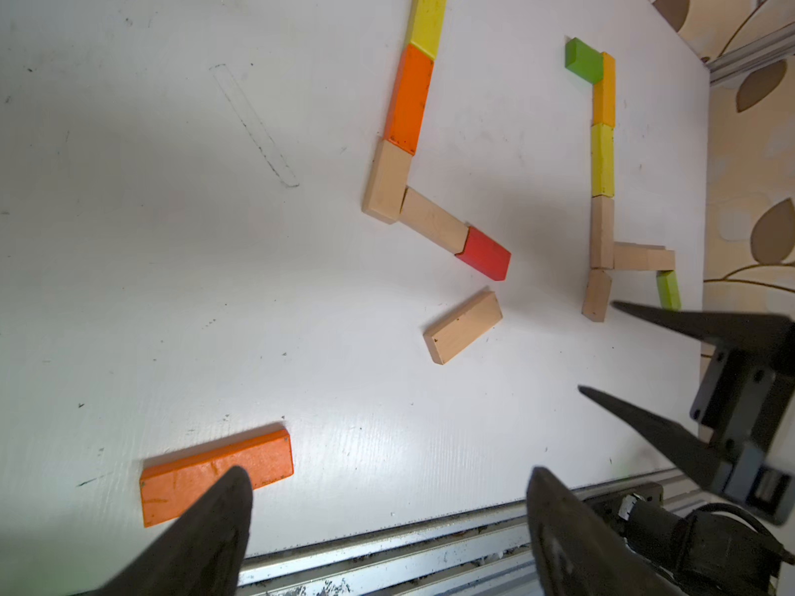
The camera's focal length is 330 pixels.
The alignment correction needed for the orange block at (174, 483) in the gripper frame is 5.2 inches to the left and 3.9 inches down.
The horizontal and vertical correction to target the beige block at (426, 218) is 1.3 inches to the right and 0.5 inches up.
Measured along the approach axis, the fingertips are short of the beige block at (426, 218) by 9.2 inches.
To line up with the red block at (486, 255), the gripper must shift right.
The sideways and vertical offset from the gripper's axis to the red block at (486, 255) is 3.8 inches to the right and 1.0 inches down.
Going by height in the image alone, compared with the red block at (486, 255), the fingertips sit lower.
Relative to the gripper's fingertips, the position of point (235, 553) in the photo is lower.
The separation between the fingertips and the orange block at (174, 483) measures 7.1 inches.
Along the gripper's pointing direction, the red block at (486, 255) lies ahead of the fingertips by 9.7 inches.
